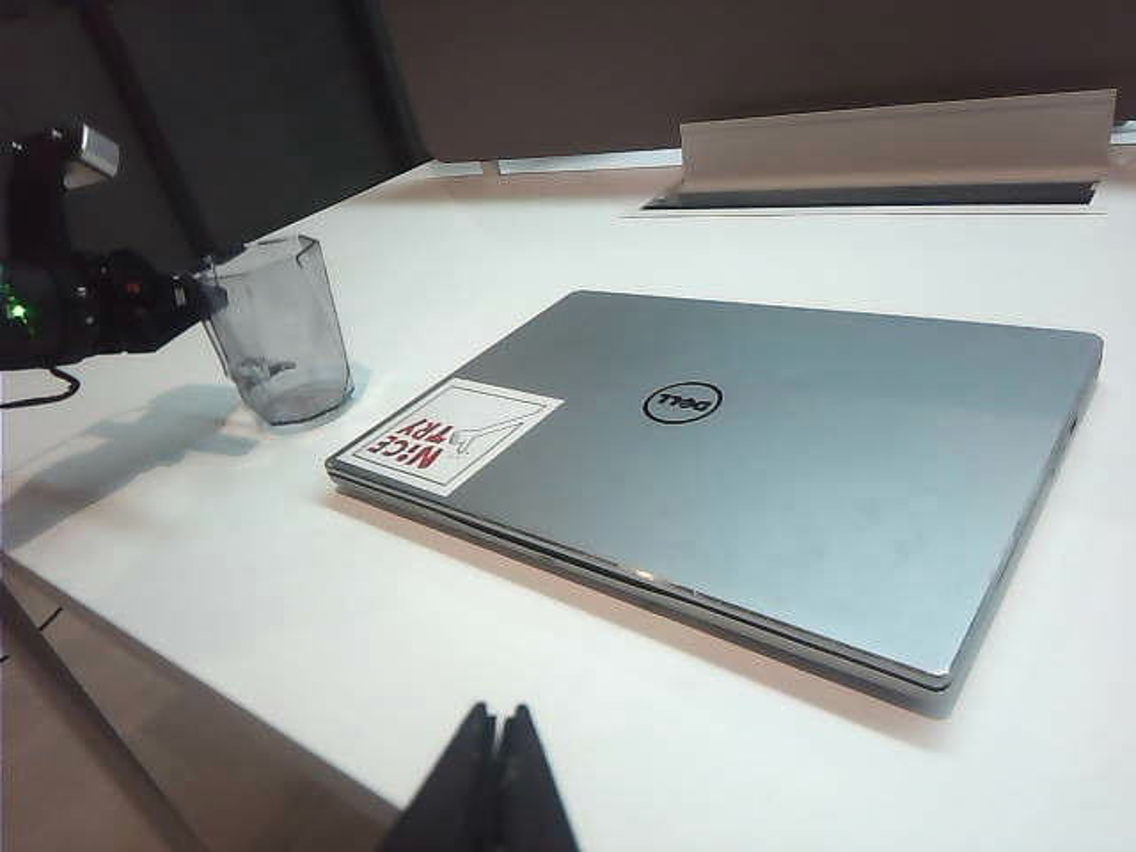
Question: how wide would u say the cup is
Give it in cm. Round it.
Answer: 8

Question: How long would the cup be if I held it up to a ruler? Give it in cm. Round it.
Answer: 12

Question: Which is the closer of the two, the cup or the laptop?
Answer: laptop

